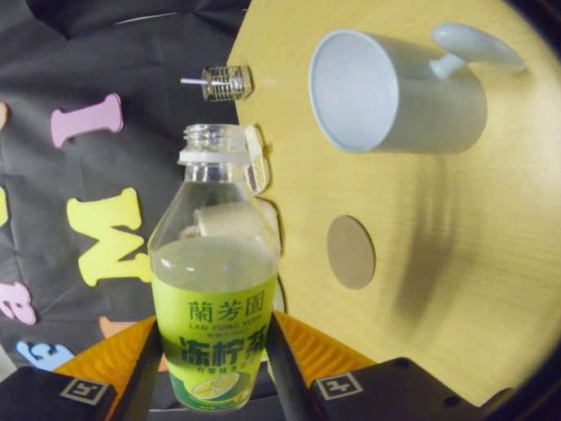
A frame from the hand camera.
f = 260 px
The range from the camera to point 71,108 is 24.1 in.
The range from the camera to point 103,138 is 26.3 in.
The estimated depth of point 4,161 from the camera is 20.9 in.
